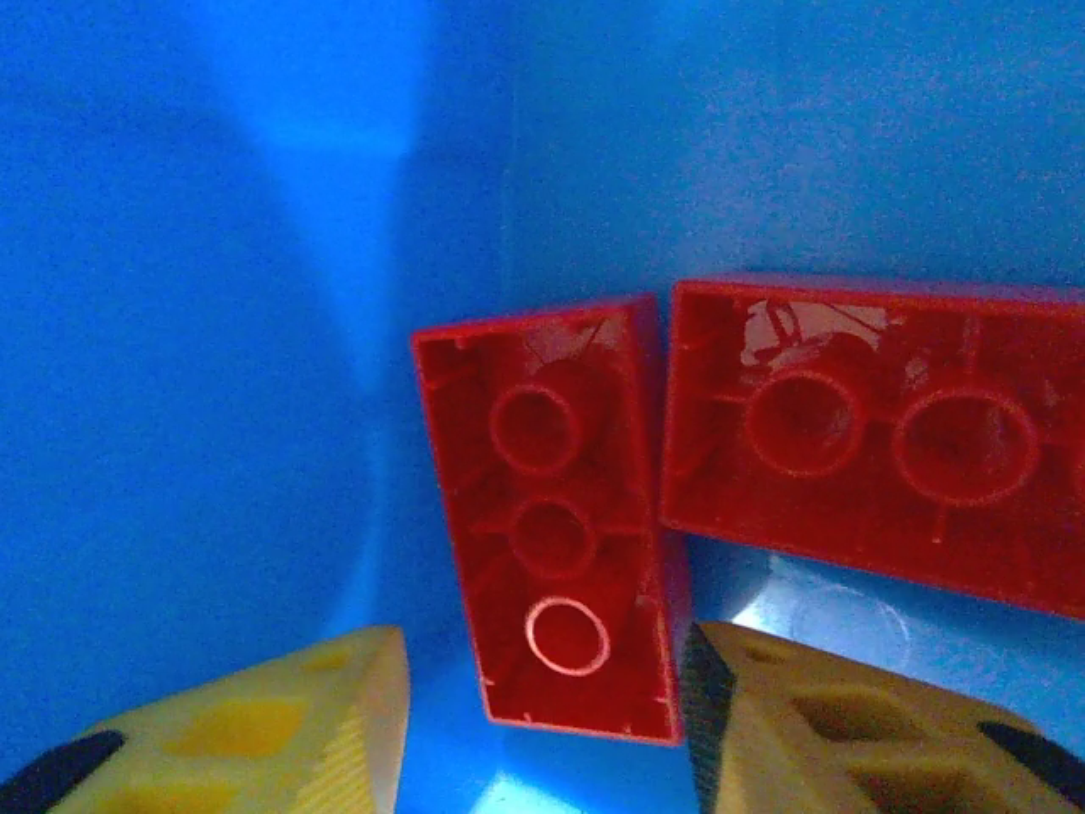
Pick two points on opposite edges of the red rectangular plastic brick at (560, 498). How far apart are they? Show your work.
Physical span ≈ 6.6 cm
Endpoints: (533, 313), (596, 733)
Apparent span = √((596 - 533)² + (733 - 313)²) = 425 px
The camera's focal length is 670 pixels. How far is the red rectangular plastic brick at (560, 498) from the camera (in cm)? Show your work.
Depth = focal length × physical span / apparent span = 670 × 6.6 / 425 = 10.4 cm
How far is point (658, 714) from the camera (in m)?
0.103
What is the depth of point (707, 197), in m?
0.099
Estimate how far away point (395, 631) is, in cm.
8.7
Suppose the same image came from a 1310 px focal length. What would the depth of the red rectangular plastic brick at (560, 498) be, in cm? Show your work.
Depth = focal length × physical span / apparent span = 1310 × 6.6 / 425 = 20.3 cm
